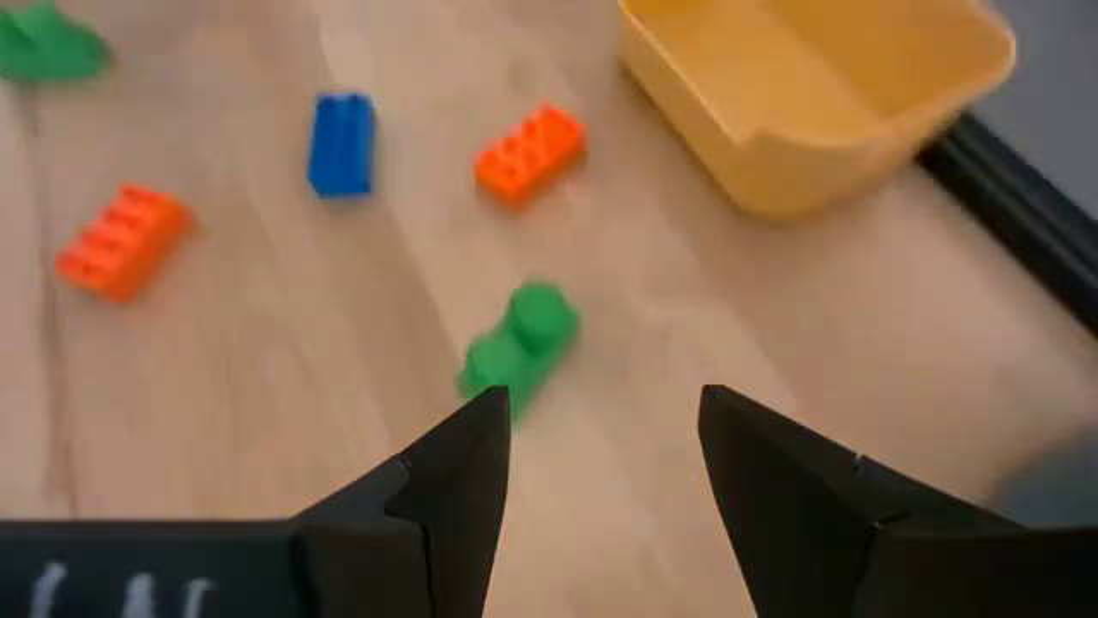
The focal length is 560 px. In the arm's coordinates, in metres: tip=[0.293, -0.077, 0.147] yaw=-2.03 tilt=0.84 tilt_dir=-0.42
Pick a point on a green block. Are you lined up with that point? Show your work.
Green block: pixel (512, 357)
Going straight down, the gripper lands at: (592, 511)
Offset right in the picture ≈ -0.035 m
Offset up in the picture ≈ 0.061 m
Picture right, in the arm's axes = (cos(yaw), sin(yaw)) = (cos(-2.03), sin(-2.03)) = (-0.443, -0.896)
Picture up, in the arm's axes = (-sin(yaw), cos(yaw)) = (0.896, -0.443)
Move = offset right * picture right + offset up * picture up = -0.035 * (-0.443, -0.896) + 0.061 * (0.896, -0.443) = (0.070, 0.004) m
Goal = tip + move = (0.293, -0.077) + (0.070, 0.004) = (0.363, -0.073) m
Distance to move = sqrt(0.070^2 + 0.004^2) = 0.070 m
Lined up (within 0.02 m)? 0.070 >= 0.02, so no
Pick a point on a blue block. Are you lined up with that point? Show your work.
Blue block: pixel (340, 157)
Going straight down, the gripper lands at: (592, 511)
Offset right in the picture ≈ -0.139 m
Offset up in the picture ≈ 0.189 m
Picture right, in the arm's axes = (cos(yaw), sin(yaw)) = (cos(-2.03), sin(-2.03)) = (-0.443, -0.896)
Picture up, in the arm's axes = (-sin(yaw), cos(yaw)) = (0.896, -0.443)
Move = offset right * picture right + offset up * picture up = -0.139 * (-0.443, -0.896) + 0.189 * (0.896, -0.443) = (0.231, 0.041) m
Goal = tip + move = (0.293, -0.077) + (0.231, 0.041) = (0.524, -0.036) m
Distance to move = sqrt(0.231^2 + 0.041^2) = 0.235 m
Lined up (within 0.02 m)? 0.235 >= 0.02, so no
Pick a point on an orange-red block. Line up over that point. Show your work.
Orange-red block: pixel (112, 258)
Going straight down, the gripper lands at: (592, 511)
Offset right in the picture ≈ -0.245 m
Offset up in the picture ≈ 0.120 m
Picture right, in the arm's axes = (cos(yaw), sin(yaw)) = (cos(-2.03), sin(-2.03)) = (-0.443, -0.896)
Picture up, in the arm's axes = (-sin(yaw), cos(yaw)) = (0.896, -0.443)
Move = offset right * picture right + offset up * picture up = -0.245 * (-0.443, -0.896) + 0.120 * (0.896, -0.443) = (0.216, 0.166) m
Goal = tip + move = (0.293, -0.077) + (0.216, 0.166) = (0.509, 0.089) m
Distance to move = sqrt(0.216^2 + 0.166^2) = 0.272 m
Lined up already (within 0.02 m)? 0.272 >= 0.02, so no
